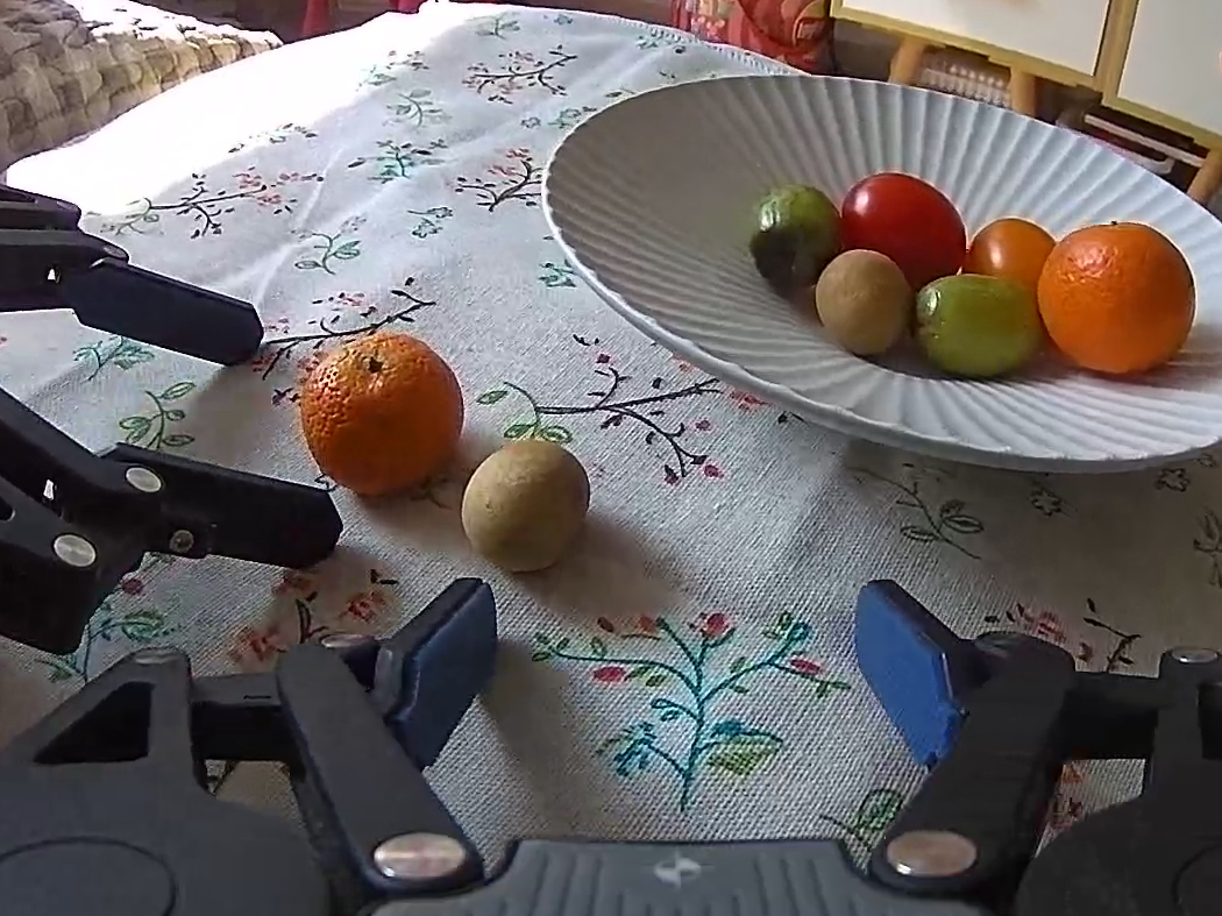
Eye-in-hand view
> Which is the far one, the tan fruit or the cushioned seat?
The cushioned seat.
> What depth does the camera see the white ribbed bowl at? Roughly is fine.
262 mm.
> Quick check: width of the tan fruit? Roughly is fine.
24 mm.
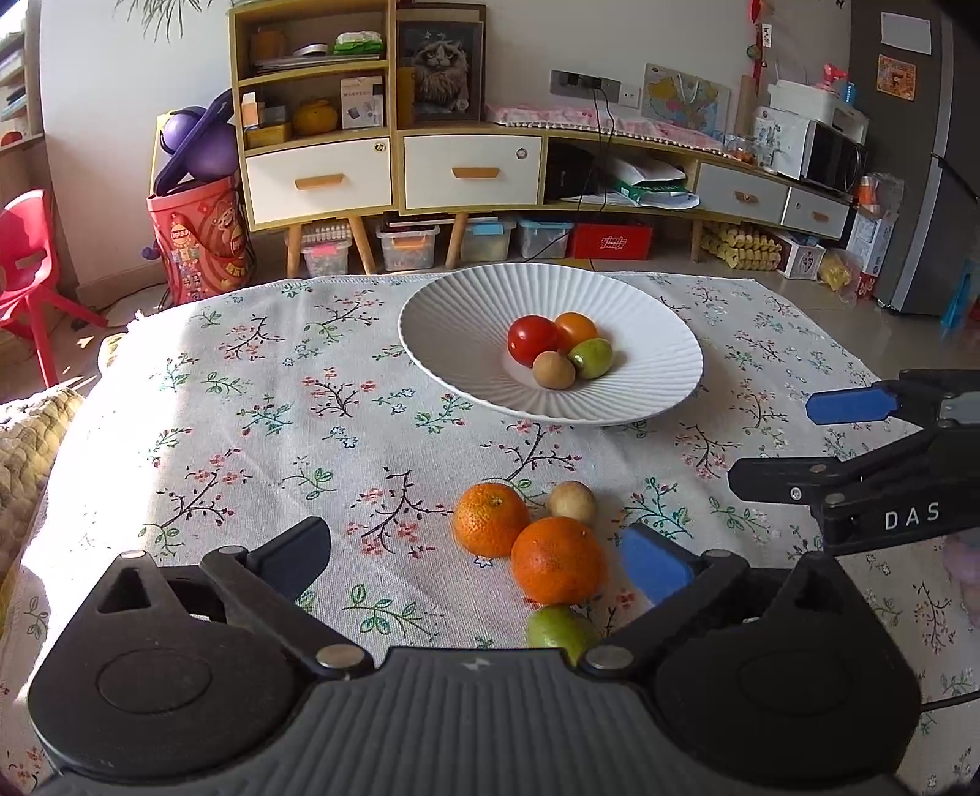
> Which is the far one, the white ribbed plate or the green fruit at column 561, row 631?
The white ribbed plate.
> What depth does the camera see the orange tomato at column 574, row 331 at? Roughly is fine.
320 mm.
